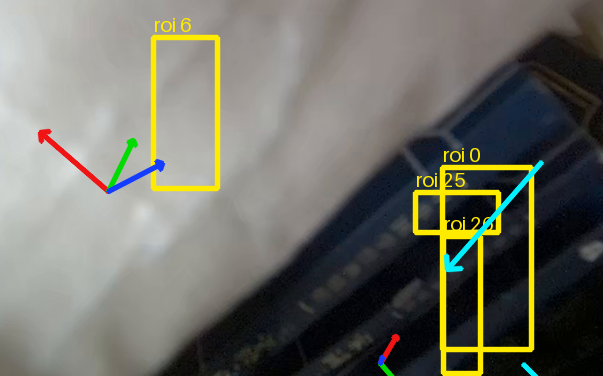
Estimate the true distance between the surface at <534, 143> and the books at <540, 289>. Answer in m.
0.029m
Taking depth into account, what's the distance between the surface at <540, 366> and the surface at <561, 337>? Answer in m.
0.007m
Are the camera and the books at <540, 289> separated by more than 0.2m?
No
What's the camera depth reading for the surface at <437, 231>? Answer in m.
0.115m
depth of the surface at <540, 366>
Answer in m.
0.123m
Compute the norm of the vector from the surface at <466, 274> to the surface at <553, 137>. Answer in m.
0.031m
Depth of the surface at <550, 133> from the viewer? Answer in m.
0.109m
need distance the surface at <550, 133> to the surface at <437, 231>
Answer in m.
0.028m
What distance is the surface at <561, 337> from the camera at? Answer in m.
0.121m
